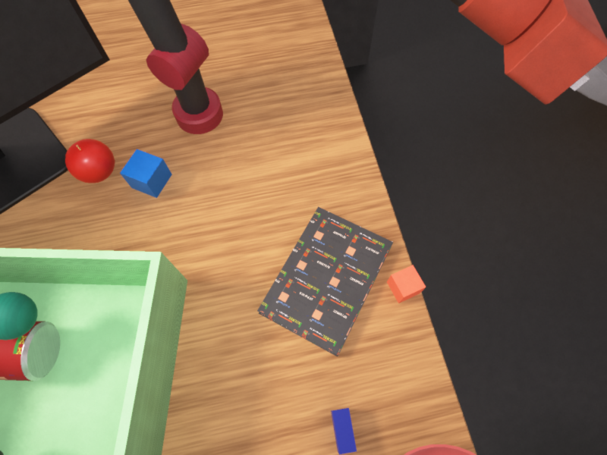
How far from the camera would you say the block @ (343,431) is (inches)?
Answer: 20 in
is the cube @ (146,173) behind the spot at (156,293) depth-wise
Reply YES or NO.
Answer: YES
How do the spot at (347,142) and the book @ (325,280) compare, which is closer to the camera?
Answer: The book @ (325,280)
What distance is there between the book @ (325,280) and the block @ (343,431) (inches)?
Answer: 8 in
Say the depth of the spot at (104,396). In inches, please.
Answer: 22 in
